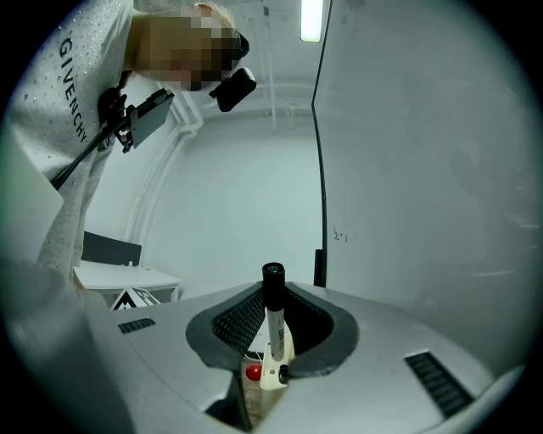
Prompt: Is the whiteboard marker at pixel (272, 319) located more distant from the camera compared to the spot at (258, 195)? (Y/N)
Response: N.

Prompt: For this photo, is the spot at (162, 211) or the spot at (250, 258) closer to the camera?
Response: spot at (250, 258)

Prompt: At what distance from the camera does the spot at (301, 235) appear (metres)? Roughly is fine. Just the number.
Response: 1.4

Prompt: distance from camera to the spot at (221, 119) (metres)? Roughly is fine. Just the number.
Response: 2.3

